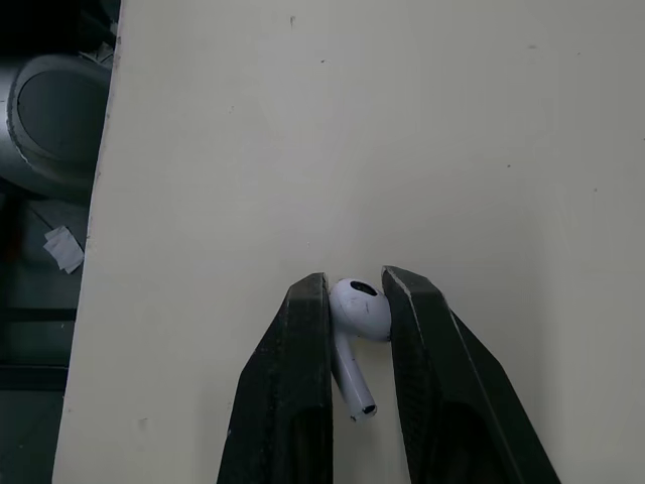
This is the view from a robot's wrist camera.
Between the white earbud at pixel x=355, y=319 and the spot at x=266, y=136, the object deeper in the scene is the spot at x=266, y=136.
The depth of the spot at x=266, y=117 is 0.12m.
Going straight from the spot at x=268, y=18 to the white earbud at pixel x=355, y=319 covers 0.10m.
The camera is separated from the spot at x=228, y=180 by 0.11m.
